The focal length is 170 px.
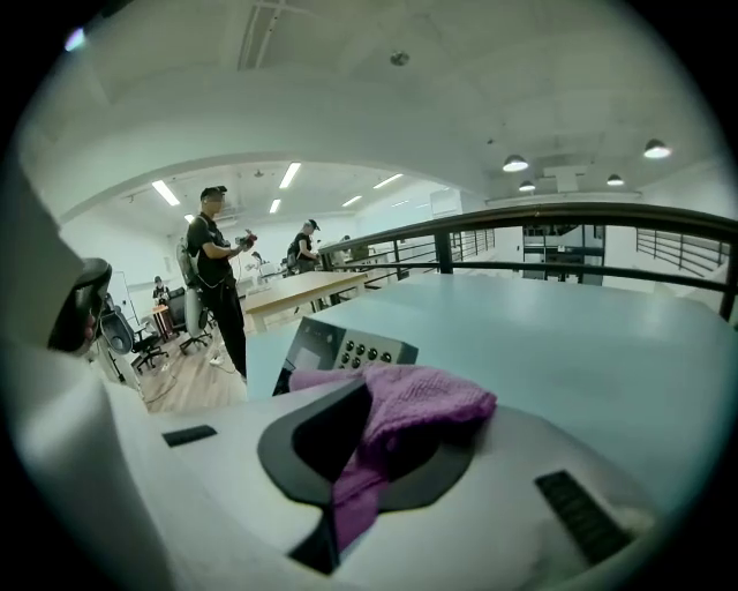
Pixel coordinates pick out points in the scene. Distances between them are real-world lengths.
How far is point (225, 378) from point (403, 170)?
13.139 feet

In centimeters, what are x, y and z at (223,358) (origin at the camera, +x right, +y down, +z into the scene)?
(-194.7, 87.6, 177.0)

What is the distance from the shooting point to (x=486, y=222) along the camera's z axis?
631 millimetres

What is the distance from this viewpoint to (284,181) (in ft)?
11.265

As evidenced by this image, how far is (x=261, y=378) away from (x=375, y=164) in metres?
3.028

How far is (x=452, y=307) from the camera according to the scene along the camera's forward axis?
42.8cm

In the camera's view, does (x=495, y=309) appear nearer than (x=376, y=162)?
Yes

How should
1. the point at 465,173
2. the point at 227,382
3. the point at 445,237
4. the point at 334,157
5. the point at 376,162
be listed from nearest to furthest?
1. the point at 445,237
2. the point at 227,382
3. the point at 334,157
4. the point at 376,162
5. the point at 465,173

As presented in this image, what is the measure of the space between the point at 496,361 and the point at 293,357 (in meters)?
0.280

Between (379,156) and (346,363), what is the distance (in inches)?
120.10

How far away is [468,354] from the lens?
0.806 feet

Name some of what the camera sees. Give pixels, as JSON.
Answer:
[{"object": "cloth", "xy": [422, 397]}]

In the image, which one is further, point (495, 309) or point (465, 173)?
point (465, 173)

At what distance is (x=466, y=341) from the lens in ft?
0.923

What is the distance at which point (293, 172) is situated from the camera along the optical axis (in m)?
3.149

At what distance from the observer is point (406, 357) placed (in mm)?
127

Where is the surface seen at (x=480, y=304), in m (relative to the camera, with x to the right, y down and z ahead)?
(0.285, 0.033, 0.413)

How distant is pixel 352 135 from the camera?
1926mm
